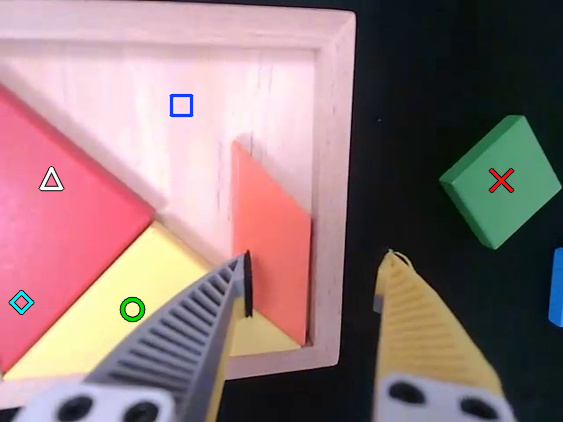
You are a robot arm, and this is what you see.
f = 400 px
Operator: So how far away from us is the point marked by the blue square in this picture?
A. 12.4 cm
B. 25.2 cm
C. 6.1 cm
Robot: A.
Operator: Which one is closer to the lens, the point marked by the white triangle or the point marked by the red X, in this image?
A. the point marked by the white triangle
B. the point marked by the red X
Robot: A.
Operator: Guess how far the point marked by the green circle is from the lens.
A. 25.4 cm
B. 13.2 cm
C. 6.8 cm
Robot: B.
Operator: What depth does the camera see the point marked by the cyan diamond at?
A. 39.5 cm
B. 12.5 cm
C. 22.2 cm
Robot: B.
